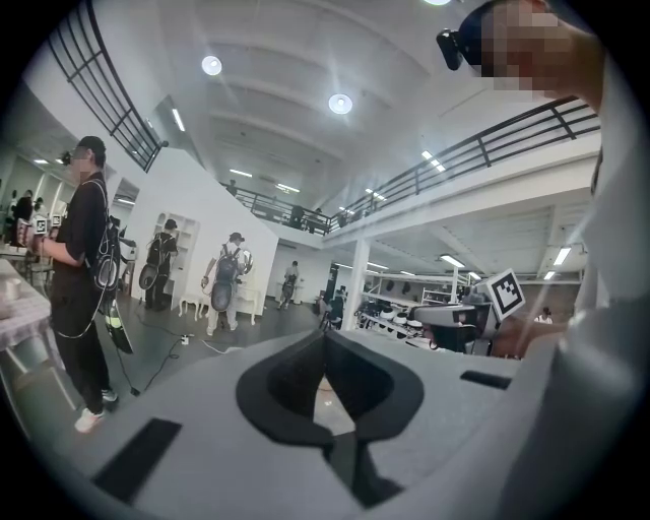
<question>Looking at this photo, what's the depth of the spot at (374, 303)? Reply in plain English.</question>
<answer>I'd say 10.6 feet.</answer>
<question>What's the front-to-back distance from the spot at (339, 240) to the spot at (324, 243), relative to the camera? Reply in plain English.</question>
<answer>Roughly 3.3 feet farther from the camera.</answer>
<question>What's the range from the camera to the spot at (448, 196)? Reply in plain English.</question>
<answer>5.7 feet or so.</answer>
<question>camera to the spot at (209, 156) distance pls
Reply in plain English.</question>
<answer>It's 17.0 feet away.</answer>
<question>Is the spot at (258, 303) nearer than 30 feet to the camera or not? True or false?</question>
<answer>True.</answer>
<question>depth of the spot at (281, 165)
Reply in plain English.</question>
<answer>The spot at (281, 165) sits about 20.4 feet away.</answer>
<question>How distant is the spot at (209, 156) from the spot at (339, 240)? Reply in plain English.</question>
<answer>My estimate is 22.5 feet.</answer>
